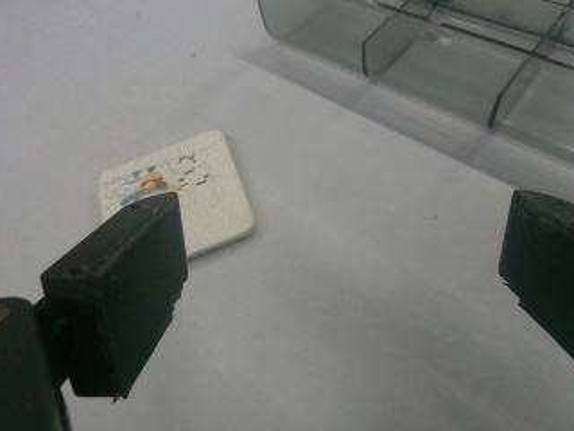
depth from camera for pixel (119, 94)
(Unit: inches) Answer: 8.2
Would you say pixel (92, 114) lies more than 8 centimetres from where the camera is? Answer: Yes
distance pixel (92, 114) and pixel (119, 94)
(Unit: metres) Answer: 0.017
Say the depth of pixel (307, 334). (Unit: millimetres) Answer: 126
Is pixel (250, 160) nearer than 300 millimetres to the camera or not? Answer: Yes
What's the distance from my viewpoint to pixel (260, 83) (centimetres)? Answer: 19.5
